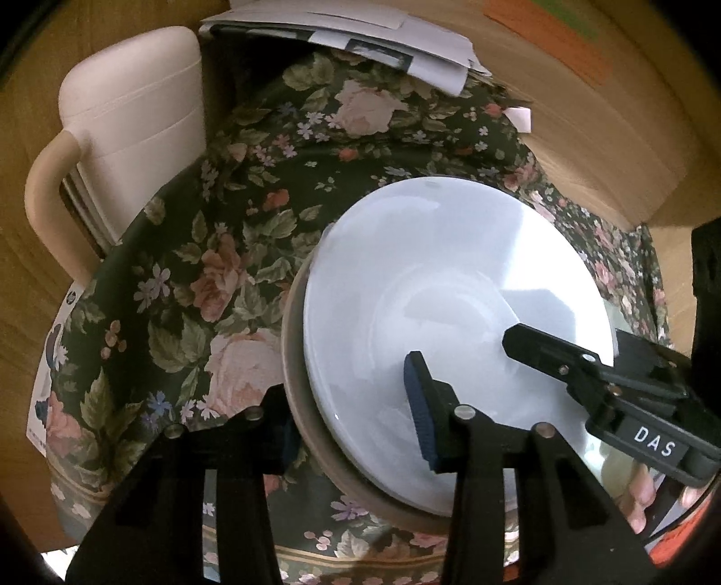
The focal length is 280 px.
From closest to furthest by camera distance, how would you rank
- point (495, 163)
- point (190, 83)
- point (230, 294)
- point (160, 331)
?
point (190, 83), point (160, 331), point (230, 294), point (495, 163)

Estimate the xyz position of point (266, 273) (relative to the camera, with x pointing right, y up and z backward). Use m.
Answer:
(-0.057, 0.010, -0.159)

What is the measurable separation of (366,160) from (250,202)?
11.6cm

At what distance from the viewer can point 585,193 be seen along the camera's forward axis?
14.19 inches

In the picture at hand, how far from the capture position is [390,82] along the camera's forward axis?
0.589ft

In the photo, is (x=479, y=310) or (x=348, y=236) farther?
(x=479, y=310)

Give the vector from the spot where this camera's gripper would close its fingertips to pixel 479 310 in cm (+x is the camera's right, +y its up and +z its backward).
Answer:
(6.5, 2.4, -1.1)

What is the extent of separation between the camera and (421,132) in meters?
0.223

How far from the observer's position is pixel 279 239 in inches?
6.90

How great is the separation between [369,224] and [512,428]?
95 millimetres

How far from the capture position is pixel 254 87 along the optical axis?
17.7 cm

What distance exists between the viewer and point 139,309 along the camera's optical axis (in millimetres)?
106

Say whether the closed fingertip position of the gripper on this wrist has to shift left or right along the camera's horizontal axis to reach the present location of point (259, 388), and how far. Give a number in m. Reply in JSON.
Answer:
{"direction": "left", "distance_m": 0.050}

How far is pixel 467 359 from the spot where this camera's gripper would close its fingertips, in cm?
5.5

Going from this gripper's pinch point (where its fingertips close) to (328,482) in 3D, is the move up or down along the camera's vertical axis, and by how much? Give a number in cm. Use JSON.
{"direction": "down", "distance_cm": 5.9}

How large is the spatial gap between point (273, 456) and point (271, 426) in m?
0.011

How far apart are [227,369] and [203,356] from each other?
0.077ft

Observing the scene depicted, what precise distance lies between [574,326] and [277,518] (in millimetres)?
186

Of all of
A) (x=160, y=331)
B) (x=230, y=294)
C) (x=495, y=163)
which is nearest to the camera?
(x=160, y=331)

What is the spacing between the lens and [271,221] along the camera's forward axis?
0.185 metres

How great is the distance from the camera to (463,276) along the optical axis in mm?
143

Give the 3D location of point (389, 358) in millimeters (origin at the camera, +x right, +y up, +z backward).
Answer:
(13, -31, -121)

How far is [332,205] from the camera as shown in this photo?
0.670 feet

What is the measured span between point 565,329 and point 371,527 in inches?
5.86

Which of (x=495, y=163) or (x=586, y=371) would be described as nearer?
(x=586, y=371)

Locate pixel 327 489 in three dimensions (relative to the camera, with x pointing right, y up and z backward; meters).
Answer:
(-0.016, -0.098, -0.109)
